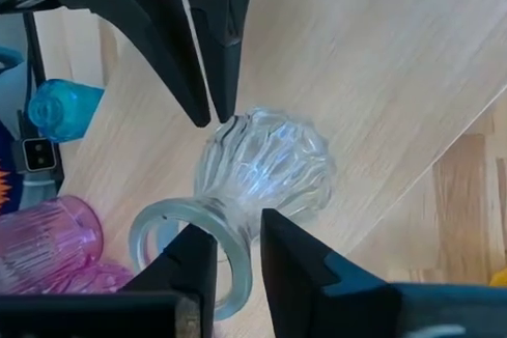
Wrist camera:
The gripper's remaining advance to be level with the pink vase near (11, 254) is 0.080m.
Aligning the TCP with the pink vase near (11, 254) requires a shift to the left.
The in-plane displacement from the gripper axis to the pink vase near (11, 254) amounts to 0.132m to the left and 0.070m down.
